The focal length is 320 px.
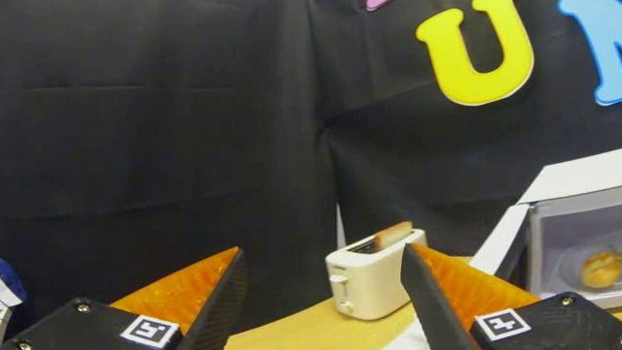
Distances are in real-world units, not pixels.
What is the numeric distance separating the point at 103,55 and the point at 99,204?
1.539 ft

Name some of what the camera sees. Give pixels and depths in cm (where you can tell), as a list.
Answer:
- round bun [603, 270]
- white toaster [372, 272]: 52.1 cm

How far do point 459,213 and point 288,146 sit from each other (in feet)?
1.852

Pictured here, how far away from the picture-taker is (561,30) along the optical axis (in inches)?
17.75

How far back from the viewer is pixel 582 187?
11.37 inches

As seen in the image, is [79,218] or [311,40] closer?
[79,218]

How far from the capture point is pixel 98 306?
3.07 inches

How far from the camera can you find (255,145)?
951 mm

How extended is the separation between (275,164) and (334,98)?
330 millimetres

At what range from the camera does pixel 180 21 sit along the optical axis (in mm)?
844

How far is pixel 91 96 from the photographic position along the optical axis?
68.5 centimetres

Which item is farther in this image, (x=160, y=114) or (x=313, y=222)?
(x=313, y=222)

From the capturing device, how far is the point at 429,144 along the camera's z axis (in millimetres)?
805

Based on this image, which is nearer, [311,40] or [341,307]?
[341,307]

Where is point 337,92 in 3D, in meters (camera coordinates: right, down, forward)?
(0.090, -0.317, 1.035)

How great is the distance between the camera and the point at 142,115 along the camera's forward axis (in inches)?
30.43

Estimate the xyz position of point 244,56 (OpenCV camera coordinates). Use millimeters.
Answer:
(-224, -439, 962)

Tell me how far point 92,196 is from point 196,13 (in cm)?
73.3
